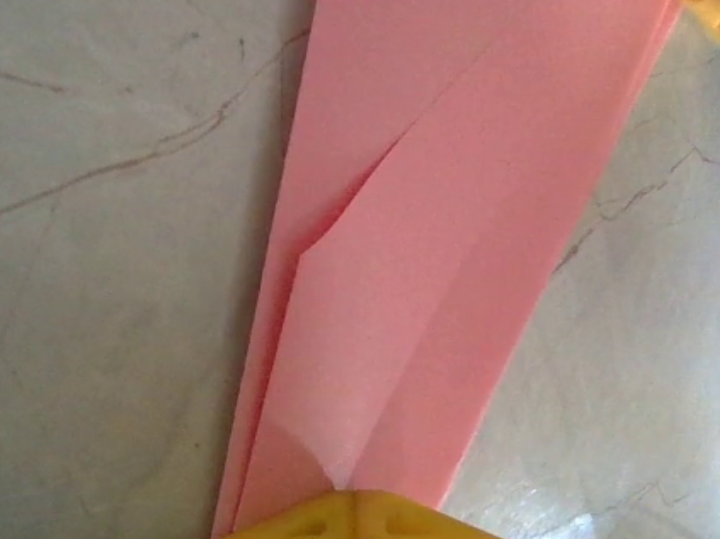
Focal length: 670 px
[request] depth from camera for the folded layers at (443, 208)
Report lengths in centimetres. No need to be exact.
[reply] 9 cm
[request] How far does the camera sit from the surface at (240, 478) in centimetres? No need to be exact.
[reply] 8 cm
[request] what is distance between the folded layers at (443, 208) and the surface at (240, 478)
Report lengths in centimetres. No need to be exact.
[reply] 4 cm
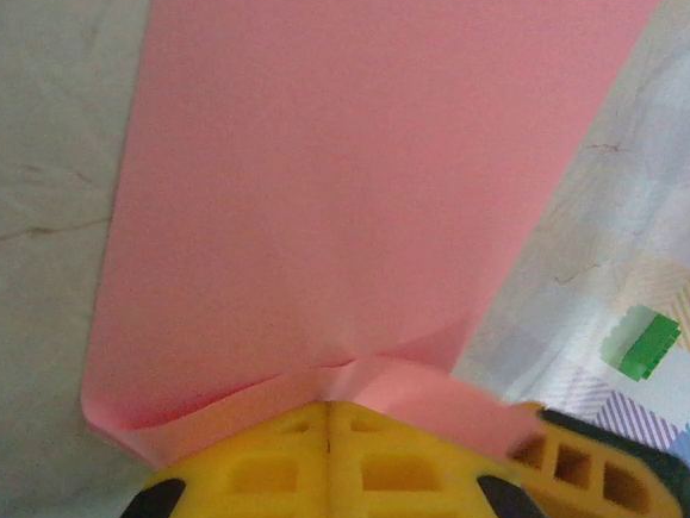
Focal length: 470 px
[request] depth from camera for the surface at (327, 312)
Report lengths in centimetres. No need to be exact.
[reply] 8 cm
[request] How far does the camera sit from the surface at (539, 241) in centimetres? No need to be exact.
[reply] 13 cm
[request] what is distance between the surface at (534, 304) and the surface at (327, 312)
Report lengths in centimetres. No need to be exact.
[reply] 11 cm
